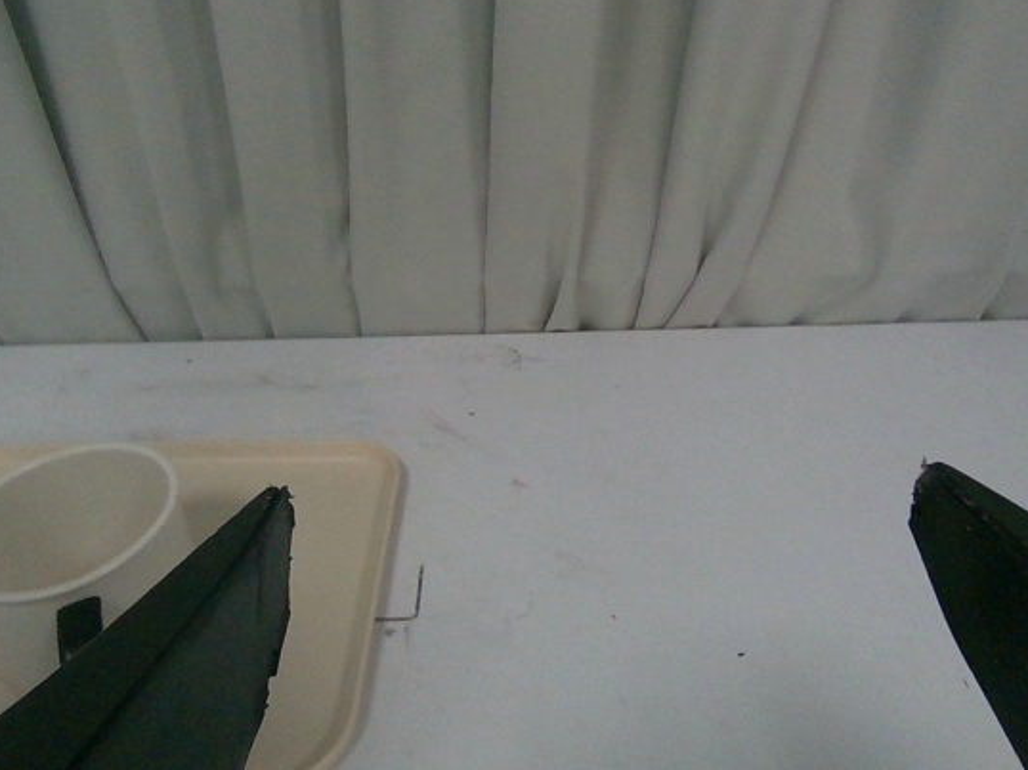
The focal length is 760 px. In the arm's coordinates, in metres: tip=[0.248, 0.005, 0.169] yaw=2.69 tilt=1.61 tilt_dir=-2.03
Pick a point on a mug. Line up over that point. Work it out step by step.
Mug: pixel (85, 522)
Spot straight below the gripper: below the image
Gap right in the image ≈ -0.230 m
Gap up in the image ≈ 0.218 m
Image right, in the arm's axes = (cos(yaw), sin(yaw)) = (cos(2.69), sin(2.69)) = (-0.900, 0.436)
Image up, in the arm's axes = (-sin(yaw), cos(yaw)) = (-0.436, -0.900)
Move = gap right × image right + gap up × image up = -0.230 × (-0.900, 0.436) + 0.218 × (-0.436, -0.900) = (0.112, -0.296) m
Goal = tip + move = (0.248, 0.005) + (0.112, -0.296) = (0.360, -0.291) m
Length of the move = √(0.112² + (-0.296)²) = 0.316 m
Already lined up (within 0.02 m)? 0.316 ≥ 0.02, so no
